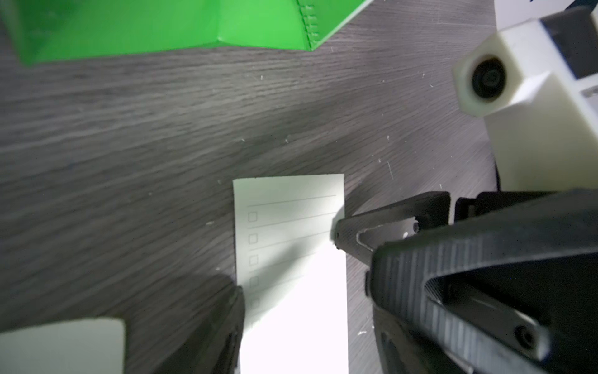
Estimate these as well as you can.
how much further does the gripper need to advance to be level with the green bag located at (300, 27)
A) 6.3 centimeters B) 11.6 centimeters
A
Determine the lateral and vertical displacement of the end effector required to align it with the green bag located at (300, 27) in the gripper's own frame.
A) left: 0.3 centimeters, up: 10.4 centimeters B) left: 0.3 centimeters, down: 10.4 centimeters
A
